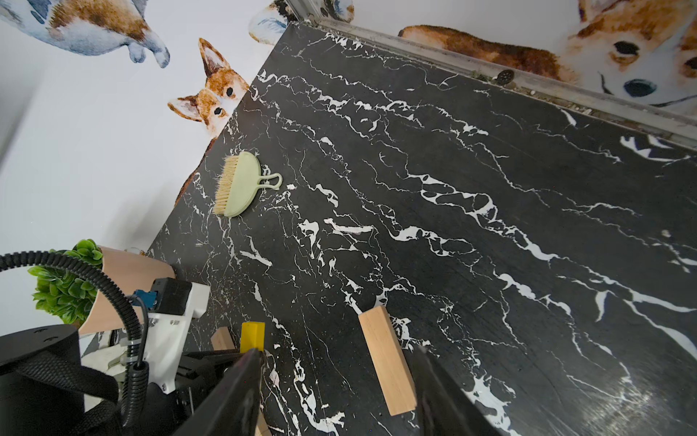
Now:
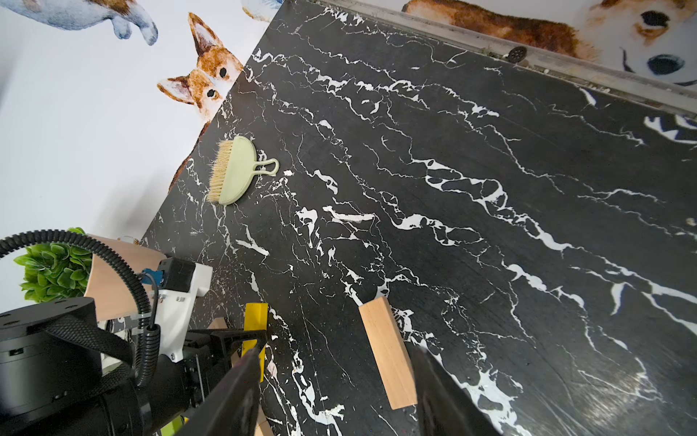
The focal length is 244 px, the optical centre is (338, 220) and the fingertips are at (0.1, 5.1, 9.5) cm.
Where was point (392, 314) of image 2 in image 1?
[390, 322]
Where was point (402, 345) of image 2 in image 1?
[399, 353]
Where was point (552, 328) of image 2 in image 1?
[541, 334]
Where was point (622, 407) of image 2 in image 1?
[609, 410]
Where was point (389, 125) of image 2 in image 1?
[386, 142]
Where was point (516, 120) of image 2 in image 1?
[504, 139]
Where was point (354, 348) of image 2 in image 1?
[354, 356]
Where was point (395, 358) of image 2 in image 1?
[393, 365]
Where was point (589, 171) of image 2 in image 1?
[572, 186]
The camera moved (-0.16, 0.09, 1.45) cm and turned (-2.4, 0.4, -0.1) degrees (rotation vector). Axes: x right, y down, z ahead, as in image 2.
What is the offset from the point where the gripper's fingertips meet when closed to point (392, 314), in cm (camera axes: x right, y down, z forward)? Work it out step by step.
Same point in image 1: (390, 322)
Lens distortion: small
With the camera's turn undone = (390, 322) rotated by (2.4, -0.4, 0.1) degrees = (387, 310)
Shift in x = 387 − 392 = -5 px, too small to triangulate
Estimated depth ≈ 24.6 cm
Right of the camera ≈ 5.5 cm
Down from the camera ≈ 8.8 cm
From the fingertips = (right, down, depth) − fingertips = (5.5, 8.8, 24.6) − (0.1, 5.1, 9.5) = (5.4, 3.7, 15.1) cm
Between the fingers? no
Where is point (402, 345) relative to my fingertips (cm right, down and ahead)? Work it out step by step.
Same point in image 1: (399, 353)
Lens distortion: small
With the camera's turn undone = (399, 353) rotated by (2.4, -0.4, 0.1) degrees = (396, 340)
Shift in x = 396 − 402 = -6 px, too small to triangulate
Estimated depth ≈ 23.2 cm
Right of the camera ≈ 6.1 cm
Down from the camera ≈ 11.1 cm
From the fingertips = (right, down, depth) − fingertips = (6.1, 11.1, 23.2) − (0.1, 5.1, 9.5) = (6.0, 6.0, 13.7) cm
Between the fingers? no
